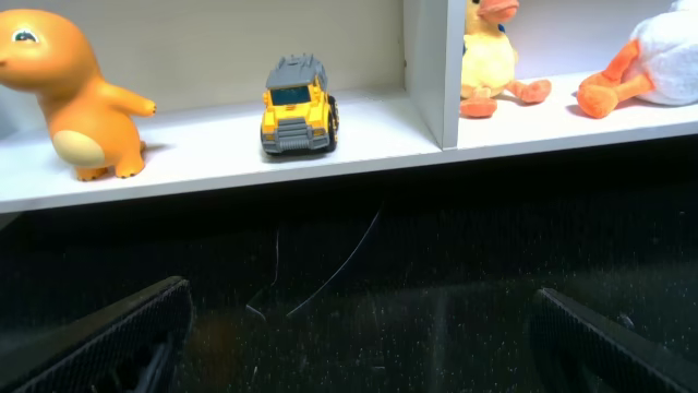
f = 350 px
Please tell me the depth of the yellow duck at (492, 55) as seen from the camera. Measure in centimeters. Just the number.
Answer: 33.4
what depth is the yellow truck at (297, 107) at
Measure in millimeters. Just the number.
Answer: 312
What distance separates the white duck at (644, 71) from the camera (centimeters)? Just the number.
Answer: 29.8
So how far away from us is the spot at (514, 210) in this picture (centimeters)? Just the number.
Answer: 36.0
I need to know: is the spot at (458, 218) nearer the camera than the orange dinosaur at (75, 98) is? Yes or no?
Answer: no
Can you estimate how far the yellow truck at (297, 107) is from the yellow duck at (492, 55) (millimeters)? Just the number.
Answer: 192
